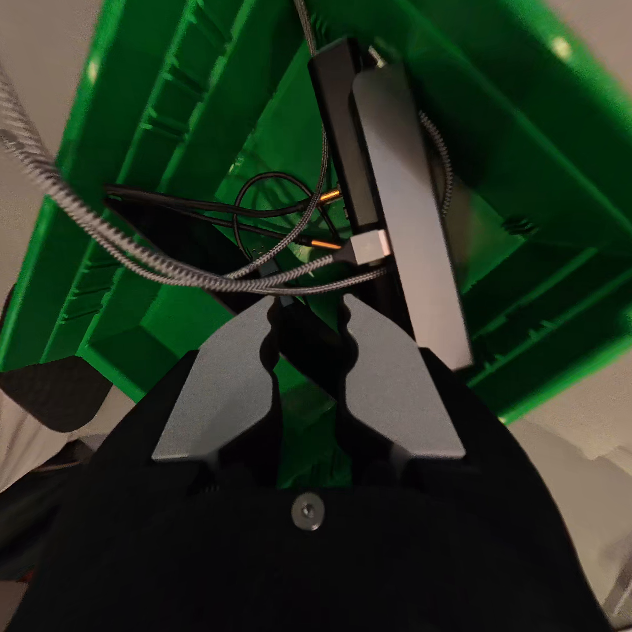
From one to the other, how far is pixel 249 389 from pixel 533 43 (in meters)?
0.125

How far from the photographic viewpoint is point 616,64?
146mm

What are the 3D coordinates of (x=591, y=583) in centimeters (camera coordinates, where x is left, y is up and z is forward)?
(-27.6, -26.9, 28.4)

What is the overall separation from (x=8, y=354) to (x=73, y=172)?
5.14 inches

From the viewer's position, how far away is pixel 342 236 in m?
0.199

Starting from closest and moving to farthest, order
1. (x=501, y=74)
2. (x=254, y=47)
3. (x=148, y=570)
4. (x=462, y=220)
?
(x=148, y=570) → (x=501, y=74) → (x=254, y=47) → (x=462, y=220)

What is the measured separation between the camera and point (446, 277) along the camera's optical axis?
12.9 centimetres

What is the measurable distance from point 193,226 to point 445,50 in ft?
0.495

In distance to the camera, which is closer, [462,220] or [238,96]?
[238,96]

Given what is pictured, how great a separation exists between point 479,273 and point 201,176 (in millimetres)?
196

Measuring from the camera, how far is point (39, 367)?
29.1 cm

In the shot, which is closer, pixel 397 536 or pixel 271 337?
pixel 397 536

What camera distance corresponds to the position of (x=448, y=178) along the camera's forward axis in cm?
16.1

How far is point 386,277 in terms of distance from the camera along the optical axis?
0.154 metres

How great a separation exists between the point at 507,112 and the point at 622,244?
0.229 ft

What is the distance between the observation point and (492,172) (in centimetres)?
14.4

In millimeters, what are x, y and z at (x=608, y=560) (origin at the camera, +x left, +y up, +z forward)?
(-279, -233, 271)

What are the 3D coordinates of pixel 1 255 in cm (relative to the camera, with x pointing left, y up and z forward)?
(31.7, 6.1, 27.9)

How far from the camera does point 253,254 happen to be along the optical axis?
8.49 inches

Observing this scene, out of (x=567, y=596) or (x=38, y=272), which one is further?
(x=38, y=272)

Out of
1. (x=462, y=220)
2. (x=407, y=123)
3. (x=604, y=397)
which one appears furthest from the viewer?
(x=604, y=397)

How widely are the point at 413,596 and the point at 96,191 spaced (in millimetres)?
186

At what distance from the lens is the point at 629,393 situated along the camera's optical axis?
205mm
